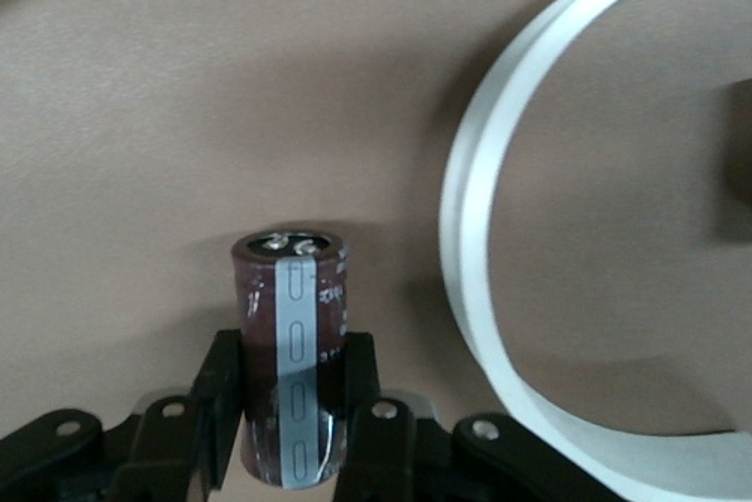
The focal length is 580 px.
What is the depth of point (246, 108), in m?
0.170
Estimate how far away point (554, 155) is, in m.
0.174
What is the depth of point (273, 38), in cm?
16.7
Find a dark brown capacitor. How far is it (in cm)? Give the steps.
Location: (288, 271)
Edge pixels: (288, 230), (288, 487)
Size in the image = 487 - 230 = 257 px
True size ≈ 6.5 cm
Depth = focal length · true size / size in the image = 580 · 6.5 / 257 = 14.7 cm
